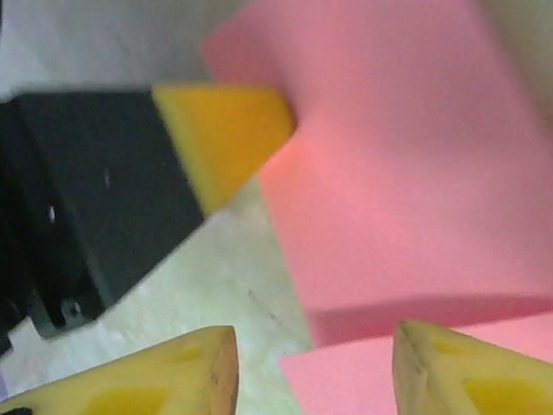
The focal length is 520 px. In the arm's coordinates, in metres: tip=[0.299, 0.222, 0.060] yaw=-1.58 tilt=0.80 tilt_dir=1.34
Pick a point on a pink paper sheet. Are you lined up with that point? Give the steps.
Pink paper sheet: at (422, 200)
Going straight down, the gripper lands at: (456, 253)
Error right in the picture ≈ -0.010 m
Error up in the picture ≈ 0.011 m
Picture right, in the arm's axes = (cos(yaw), sin(yaw)) = (cos(-1.58), sin(-1.58)) = (-0.009, -1.000)
Picture up, in the arm's axes = (-sin(yaw), cos(yaw)) = (1.000, -0.009)
Move = error right · picture right + error up · picture up = -0.010 · (-0.009, -1.000) + 0.011 · (1.000, -0.009) = (0.011, 0.010) m
Goal = tip + move = (0.299, 0.222) + (0.011, 0.010) = (0.310, 0.232) m
Distance to move = √(0.011² + 0.010²) = 0.015 m
Lined up (within 0.02 m)? 0.015 < 0.02, so yes
